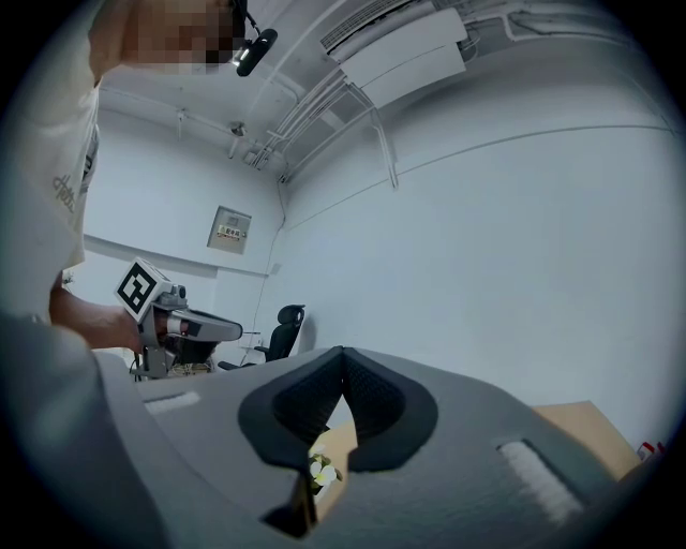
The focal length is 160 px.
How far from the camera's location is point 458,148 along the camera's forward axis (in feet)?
2.404

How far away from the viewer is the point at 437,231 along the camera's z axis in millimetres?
789

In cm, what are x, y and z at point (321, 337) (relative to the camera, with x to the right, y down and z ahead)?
(-18.5, 53.3, 126.5)

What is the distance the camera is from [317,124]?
59.29 inches

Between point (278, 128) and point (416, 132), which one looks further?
point (278, 128)

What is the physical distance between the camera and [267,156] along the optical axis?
1.773 m

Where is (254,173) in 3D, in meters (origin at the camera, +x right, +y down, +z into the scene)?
(-1.258, -1.398, 1.915)

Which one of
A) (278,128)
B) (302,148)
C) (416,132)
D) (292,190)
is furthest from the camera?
(292,190)

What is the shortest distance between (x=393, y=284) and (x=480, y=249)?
0.494 metres

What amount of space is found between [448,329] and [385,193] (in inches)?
37.50

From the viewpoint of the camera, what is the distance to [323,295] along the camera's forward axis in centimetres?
133.4

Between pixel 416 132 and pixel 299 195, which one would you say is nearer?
pixel 416 132

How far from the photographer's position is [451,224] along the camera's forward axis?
2.428 ft

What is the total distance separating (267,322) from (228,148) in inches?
94.48

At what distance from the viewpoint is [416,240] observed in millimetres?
872

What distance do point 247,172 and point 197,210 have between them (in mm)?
862

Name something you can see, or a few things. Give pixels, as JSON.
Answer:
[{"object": "flowers", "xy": [318, 468]}]

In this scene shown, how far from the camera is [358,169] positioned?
1312 mm
